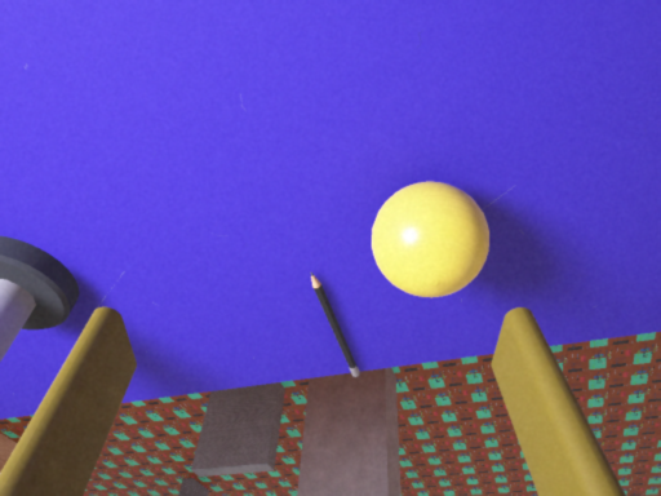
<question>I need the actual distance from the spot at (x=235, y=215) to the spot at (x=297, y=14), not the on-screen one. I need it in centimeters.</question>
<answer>approx 13.6 centimeters</answer>
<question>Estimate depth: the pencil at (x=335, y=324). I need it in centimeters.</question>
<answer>39.0 centimeters, roughly.</answer>
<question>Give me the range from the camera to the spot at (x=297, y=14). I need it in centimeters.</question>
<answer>The spot at (x=297, y=14) sits about 23.3 centimeters away.</answer>
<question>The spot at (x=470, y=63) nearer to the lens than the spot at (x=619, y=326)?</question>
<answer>yep</answer>
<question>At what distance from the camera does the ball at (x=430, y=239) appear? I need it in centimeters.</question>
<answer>Its depth is about 25.1 centimeters.</answer>
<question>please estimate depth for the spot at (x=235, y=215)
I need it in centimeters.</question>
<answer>Close to 32.4 centimeters.</answer>
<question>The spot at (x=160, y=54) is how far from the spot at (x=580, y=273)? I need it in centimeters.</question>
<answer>Just about 30.2 centimeters.</answer>
